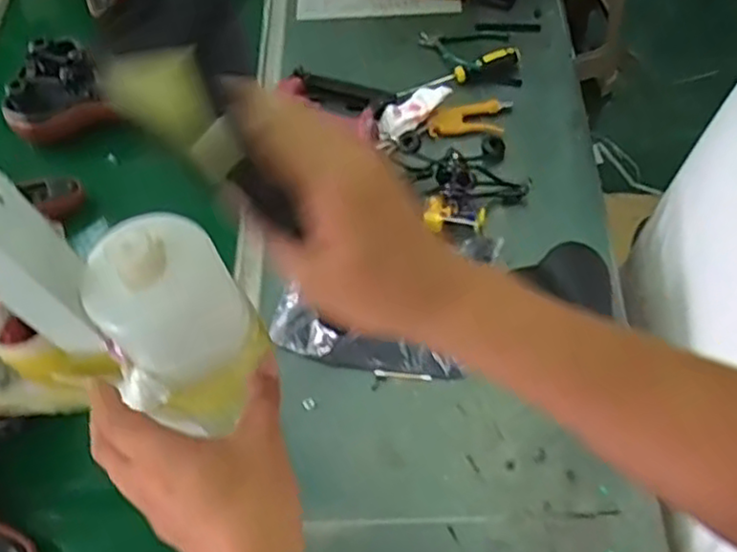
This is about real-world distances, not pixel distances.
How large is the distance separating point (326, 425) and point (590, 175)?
21.58 inches

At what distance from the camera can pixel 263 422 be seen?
1.412ft

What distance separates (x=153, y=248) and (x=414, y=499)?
494 millimetres

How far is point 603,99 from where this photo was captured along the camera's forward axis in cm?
215.1

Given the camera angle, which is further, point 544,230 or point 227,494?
point 544,230

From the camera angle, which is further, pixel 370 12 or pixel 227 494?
pixel 370 12

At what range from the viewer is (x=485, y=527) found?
79.0 cm

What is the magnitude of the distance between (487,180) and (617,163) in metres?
1.113

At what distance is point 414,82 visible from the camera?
1.161 meters

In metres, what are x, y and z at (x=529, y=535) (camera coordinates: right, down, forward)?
(0.185, 0.299, 0.780)

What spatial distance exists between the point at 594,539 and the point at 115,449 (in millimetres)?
572

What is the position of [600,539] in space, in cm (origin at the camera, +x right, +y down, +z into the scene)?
(26.5, 30.1, 76.9)

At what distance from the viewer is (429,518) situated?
806 mm

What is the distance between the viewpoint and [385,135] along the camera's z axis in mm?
1076

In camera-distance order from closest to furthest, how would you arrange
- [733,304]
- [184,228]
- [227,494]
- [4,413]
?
[227,494] → [184,228] → [4,413] → [733,304]

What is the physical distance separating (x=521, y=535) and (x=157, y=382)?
47.3cm

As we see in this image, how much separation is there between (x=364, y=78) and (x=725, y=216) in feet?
2.070

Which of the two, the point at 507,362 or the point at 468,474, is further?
the point at 468,474

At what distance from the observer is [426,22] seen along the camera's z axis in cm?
125.6

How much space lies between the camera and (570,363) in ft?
1.142

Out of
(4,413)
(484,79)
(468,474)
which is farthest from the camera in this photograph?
(484,79)

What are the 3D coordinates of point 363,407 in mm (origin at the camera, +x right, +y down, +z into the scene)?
(-6, 165, 862)

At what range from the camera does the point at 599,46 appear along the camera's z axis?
2079mm
